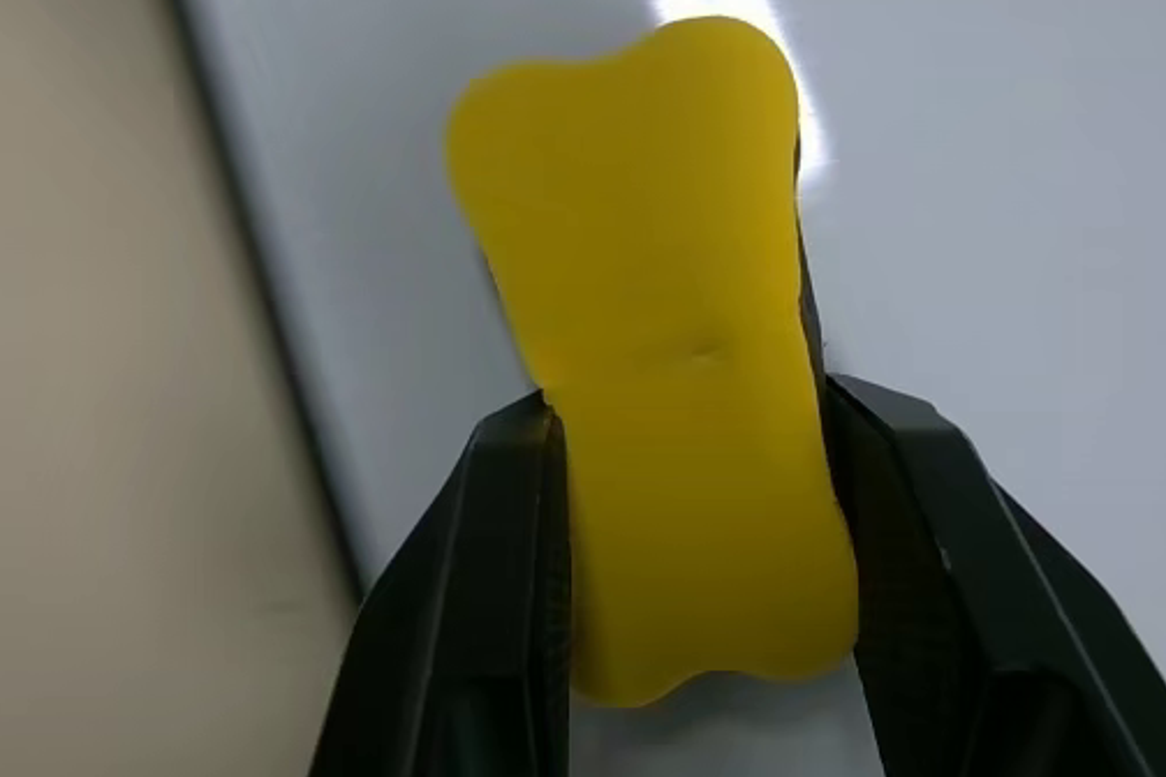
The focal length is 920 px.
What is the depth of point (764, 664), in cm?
8.3
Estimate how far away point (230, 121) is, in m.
0.12
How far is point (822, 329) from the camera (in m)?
0.10
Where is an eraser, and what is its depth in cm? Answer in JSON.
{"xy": [665, 394], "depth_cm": 8.5}
